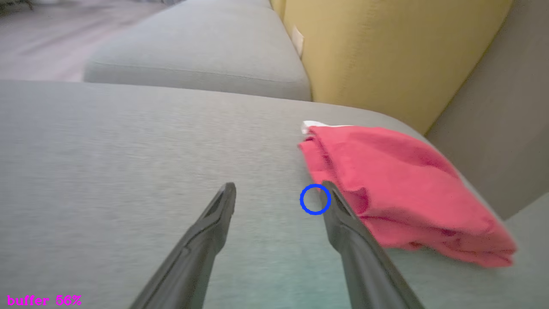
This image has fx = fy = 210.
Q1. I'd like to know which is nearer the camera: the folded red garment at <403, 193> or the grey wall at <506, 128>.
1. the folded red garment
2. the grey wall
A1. 1.

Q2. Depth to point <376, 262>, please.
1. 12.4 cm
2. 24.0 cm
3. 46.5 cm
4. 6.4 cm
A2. 4.

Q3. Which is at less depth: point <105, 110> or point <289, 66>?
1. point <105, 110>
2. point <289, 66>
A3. 1.

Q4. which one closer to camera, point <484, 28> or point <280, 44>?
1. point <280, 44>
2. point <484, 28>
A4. 2.

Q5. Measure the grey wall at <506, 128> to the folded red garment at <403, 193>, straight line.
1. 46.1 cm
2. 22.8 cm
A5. 1.

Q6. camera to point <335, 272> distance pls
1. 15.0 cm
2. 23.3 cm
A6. 1.

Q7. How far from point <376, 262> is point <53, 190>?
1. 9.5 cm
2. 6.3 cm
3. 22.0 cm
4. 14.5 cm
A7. 3.

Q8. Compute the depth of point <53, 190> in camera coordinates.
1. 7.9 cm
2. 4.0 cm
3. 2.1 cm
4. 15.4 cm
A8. 4.

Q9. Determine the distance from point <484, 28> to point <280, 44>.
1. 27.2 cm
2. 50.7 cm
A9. 2.

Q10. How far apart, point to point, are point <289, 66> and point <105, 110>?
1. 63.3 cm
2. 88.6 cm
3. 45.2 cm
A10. 3.

